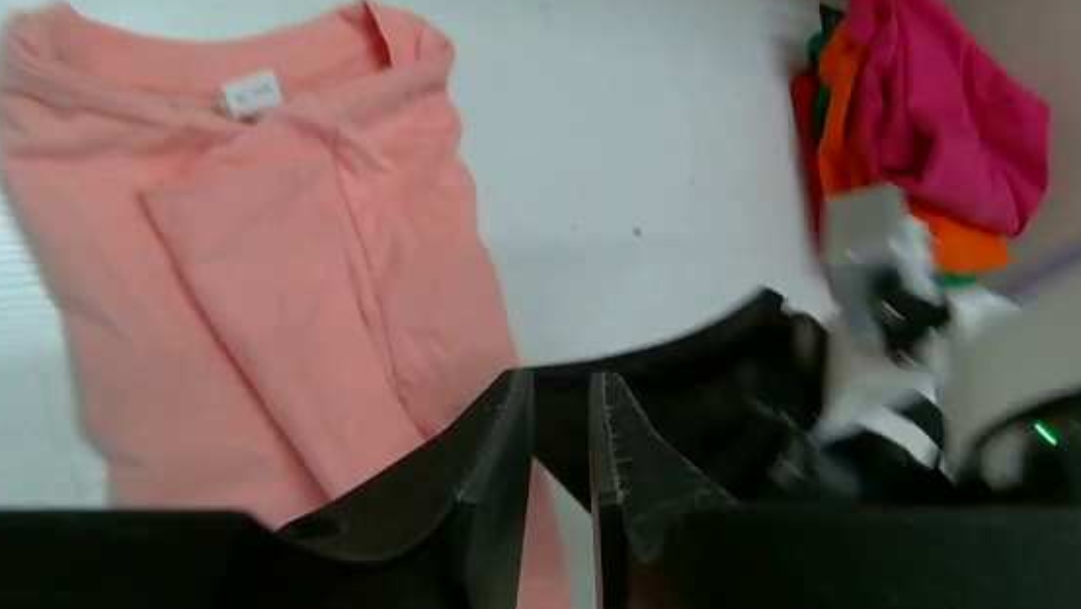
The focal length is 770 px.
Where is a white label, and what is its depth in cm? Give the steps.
Location: (252, 94)
Endpoints: (223, 105), (278, 85)
Size in the image = √((278 − 223)² + (105 − 85)²) = 59 px
Physical size ≈ 2.8 cm
Distance from the camera = focal length × physical size / size in the image = 770 × 2.8 / 59 = 36.5 cm
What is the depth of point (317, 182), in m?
0.38
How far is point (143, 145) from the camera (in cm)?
33.6
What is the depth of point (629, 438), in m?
0.11
